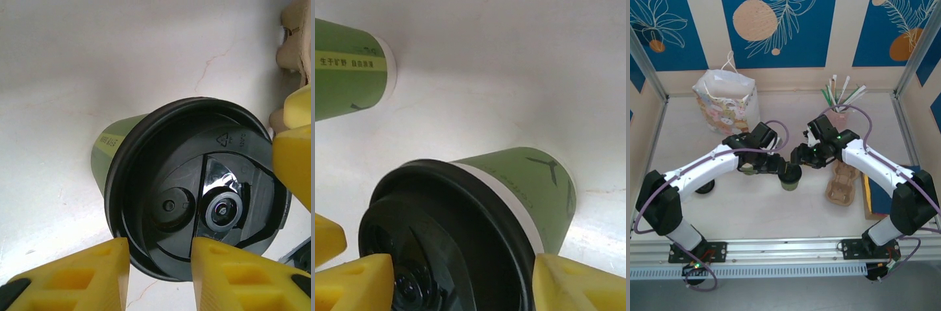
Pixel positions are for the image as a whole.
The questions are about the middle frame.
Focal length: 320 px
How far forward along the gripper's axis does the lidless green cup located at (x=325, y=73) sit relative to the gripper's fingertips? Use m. roughly 0.136 meters
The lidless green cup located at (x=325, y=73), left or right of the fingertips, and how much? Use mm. 90 millimeters left
